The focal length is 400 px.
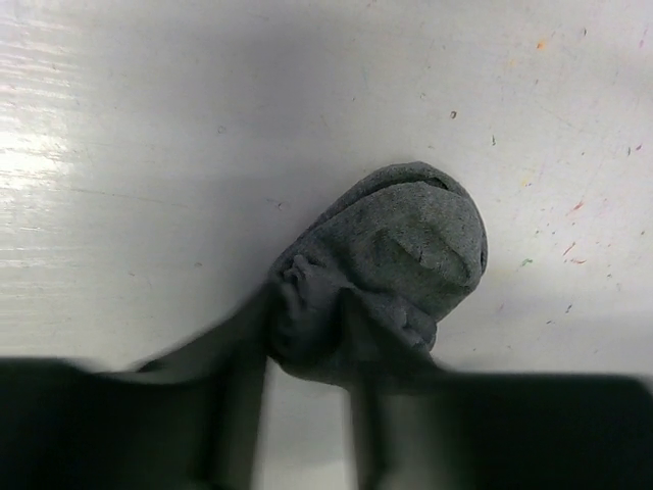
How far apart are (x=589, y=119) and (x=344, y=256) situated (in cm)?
13.3

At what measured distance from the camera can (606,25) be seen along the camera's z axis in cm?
15.9

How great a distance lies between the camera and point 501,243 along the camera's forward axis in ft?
0.652

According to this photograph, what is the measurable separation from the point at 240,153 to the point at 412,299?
0.301 ft

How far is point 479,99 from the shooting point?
0.154 m

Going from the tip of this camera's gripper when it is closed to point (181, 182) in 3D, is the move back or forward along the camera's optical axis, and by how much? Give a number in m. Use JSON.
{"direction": "back", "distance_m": 0.022}

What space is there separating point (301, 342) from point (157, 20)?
4.14 inches

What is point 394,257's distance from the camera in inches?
6.10

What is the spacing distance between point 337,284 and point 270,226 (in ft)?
0.106

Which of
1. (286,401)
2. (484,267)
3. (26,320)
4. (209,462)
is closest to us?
(209,462)

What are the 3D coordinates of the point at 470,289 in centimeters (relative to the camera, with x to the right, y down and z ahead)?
(6.3, 1.8, 17.3)

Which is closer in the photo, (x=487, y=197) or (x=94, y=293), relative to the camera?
(x=94, y=293)

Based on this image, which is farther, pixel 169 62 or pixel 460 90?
pixel 460 90

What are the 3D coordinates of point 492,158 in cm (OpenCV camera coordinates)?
(7.2, -3.8, 17.1)

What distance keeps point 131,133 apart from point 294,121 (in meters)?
0.050

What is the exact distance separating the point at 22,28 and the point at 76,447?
10.2 centimetres

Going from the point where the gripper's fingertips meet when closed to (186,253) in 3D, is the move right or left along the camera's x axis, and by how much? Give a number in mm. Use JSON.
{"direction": "left", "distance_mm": 43}

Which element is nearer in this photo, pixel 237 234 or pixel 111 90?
pixel 111 90

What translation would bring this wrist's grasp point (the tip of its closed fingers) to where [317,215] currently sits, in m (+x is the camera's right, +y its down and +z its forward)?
(0.003, -0.030, 0.003)

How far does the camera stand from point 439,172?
0.524 feet

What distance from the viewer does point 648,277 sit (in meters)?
0.271

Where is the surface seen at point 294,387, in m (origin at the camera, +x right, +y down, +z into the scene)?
(-0.015, 0.068, 0.193)

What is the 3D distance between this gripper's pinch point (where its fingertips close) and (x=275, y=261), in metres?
0.019

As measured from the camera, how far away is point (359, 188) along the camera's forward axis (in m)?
0.149

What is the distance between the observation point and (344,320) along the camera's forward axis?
13.4cm

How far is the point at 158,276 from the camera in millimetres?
140

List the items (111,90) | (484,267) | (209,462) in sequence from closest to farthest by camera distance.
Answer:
(209,462)
(111,90)
(484,267)
